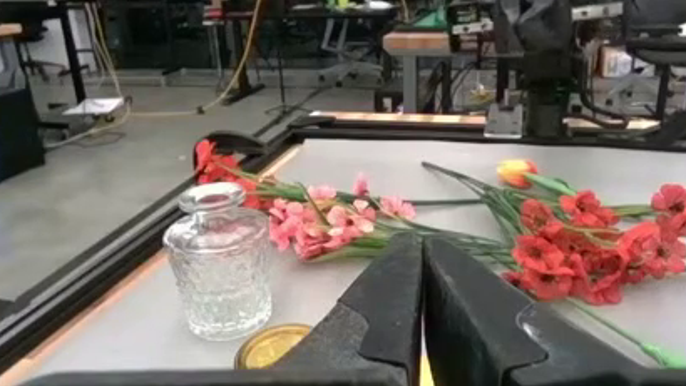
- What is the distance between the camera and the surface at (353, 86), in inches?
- about 199 in
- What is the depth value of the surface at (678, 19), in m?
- about 3.24 m
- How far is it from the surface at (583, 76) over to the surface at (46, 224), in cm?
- about 285 cm
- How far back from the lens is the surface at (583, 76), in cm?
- about 68 cm
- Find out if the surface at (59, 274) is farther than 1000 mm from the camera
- yes
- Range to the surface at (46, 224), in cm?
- about 285 cm
